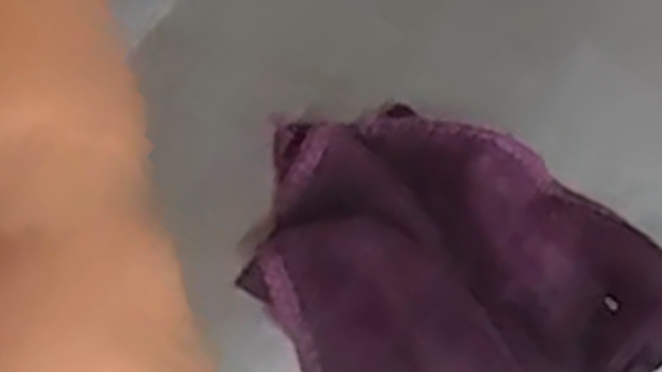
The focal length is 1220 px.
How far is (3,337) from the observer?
197 millimetres

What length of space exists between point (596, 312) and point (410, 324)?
4.9 cm

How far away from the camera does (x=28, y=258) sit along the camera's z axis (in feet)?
0.692

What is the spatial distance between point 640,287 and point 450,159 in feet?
0.196

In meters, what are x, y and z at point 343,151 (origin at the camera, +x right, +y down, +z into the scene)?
(0.003, -0.009, 0.329)

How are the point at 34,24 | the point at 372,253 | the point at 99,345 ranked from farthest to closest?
the point at 372,253
the point at 34,24
the point at 99,345

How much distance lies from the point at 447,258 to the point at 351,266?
0.025 metres

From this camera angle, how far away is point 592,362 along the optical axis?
0.307 m

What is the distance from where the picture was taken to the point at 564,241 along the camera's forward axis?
0.328 metres

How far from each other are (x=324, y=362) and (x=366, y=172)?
0.169ft

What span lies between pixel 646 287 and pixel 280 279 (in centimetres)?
9.6

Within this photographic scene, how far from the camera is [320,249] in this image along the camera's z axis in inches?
12.28

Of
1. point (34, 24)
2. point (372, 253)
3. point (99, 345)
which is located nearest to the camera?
point (99, 345)

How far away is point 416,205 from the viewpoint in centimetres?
32.1

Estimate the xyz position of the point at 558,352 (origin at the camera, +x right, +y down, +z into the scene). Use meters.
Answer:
(0.057, 0.042, 0.309)

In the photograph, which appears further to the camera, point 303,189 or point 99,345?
point 303,189

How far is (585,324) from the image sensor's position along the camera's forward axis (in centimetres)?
31.5

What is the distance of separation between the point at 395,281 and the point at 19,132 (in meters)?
0.114

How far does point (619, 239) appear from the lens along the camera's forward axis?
0.333 m

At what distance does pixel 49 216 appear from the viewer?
217 mm

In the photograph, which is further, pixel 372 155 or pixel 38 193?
pixel 372 155

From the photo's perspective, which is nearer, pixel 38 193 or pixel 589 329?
pixel 38 193

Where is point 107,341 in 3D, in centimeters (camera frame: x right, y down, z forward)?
(-3.8, 2.6, 20.5)
